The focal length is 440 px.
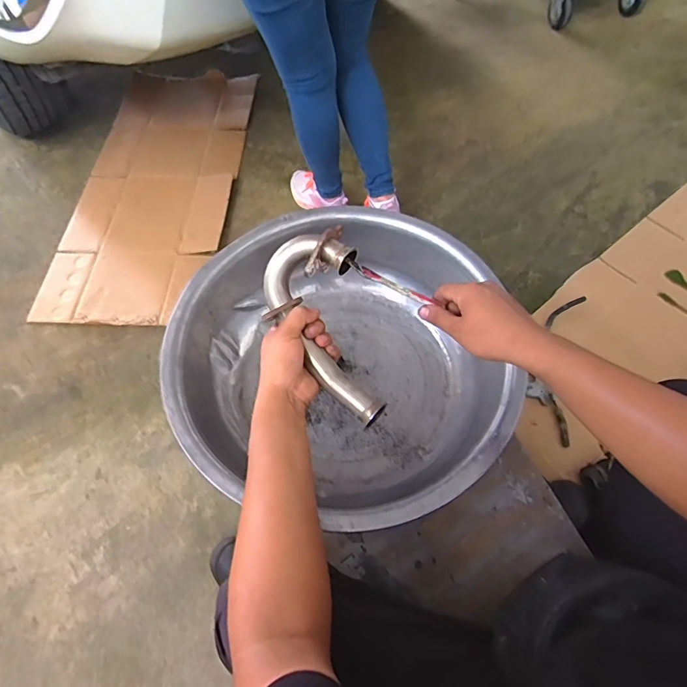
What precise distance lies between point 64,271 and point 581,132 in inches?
68.08

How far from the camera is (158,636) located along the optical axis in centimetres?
88.4

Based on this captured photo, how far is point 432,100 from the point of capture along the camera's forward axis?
5.683 feet

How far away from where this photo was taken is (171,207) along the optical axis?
56.66 inches

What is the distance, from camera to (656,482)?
1.292ft

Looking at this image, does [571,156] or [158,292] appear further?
[571,156]

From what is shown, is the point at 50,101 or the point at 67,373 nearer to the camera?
the point at 67,373

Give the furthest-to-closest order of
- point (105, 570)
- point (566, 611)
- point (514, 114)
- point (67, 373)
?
1. point (514, 114)
2. point (67, 373)
3. point (105, 570)
4. point (566, 611)

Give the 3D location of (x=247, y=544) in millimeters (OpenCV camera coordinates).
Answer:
(-88, 184, 406)

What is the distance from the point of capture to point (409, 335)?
80.2cm

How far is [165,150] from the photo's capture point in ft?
4.980

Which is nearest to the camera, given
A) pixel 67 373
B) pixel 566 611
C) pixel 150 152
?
pixel 566 611

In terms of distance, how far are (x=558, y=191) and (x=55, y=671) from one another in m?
1.802

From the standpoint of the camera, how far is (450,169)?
4.989 ft

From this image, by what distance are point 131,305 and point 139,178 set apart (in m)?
0.480

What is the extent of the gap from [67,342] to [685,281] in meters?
1.769

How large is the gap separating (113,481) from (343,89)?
1101 mm

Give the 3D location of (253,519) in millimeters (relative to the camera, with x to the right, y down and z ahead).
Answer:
(-84, 165, 416)

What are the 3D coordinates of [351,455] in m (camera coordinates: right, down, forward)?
(0.013, 0.177, 0.699)

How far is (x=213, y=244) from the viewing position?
1.380m

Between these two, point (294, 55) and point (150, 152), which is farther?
point (150, 152)

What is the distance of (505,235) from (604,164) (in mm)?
513

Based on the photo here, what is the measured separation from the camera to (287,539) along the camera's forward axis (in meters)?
0.403
